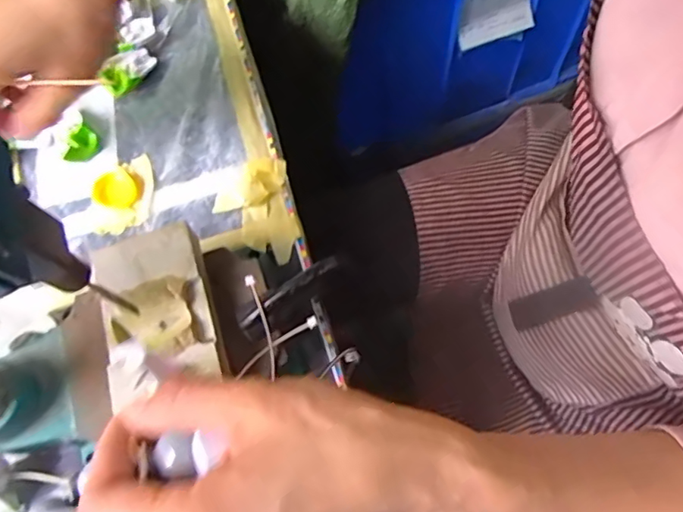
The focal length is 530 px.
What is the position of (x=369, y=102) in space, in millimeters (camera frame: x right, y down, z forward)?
(38, -206, 707)

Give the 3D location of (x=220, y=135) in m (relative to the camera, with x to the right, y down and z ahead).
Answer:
(-0.092, -0.092, 0.409)

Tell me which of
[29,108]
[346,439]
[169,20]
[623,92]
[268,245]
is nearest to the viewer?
[346,439]

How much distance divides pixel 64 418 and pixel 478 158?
38.6cm

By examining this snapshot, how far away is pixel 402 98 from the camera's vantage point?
2.414ft

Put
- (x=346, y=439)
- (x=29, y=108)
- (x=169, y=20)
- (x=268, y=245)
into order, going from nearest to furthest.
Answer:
(x=346, y=439), (x=29, y=108), (x=268, y=245), (x=169, y=20)

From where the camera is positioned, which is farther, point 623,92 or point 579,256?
point 579,256

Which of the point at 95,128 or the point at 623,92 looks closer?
the point at 623,92

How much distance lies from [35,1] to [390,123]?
0.552m

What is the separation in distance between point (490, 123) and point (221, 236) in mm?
630

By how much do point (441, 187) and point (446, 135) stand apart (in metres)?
0.440

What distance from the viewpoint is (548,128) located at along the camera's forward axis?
0.483 meters

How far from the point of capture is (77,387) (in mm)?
331

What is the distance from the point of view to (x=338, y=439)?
0.611 feet

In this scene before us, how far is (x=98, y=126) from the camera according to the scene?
41.4 centimetres

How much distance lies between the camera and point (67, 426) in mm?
324

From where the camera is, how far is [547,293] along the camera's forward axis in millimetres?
397

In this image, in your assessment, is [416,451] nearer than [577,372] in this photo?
Yes

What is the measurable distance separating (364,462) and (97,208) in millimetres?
299

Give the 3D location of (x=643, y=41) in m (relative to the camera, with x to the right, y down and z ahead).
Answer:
(0.131, -0.093, 0.220)

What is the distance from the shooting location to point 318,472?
0.183 metres

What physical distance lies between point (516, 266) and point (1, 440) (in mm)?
368

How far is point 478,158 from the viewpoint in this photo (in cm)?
49.1
